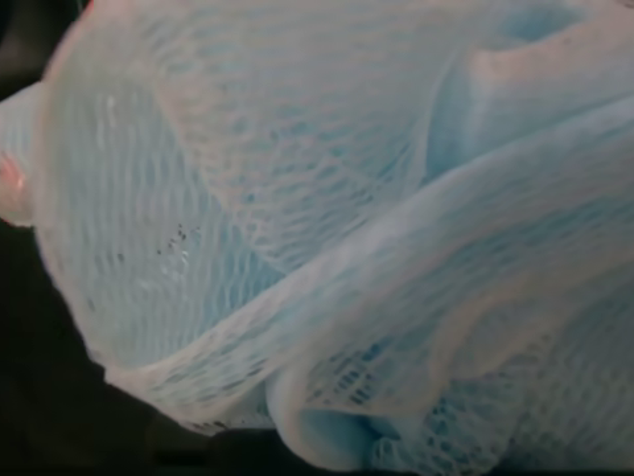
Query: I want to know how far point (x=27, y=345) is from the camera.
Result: 27.5 centimetres.
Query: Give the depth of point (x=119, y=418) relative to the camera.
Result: 26.9 centimetres.
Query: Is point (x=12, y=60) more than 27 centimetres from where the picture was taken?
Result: No.
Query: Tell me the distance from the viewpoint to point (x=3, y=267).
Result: 26.6 centimetres.
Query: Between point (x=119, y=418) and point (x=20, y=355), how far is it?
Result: 7.5 centimetres.
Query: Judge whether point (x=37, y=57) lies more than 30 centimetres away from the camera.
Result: No.
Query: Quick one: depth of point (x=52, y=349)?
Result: 27.0 centimetres.
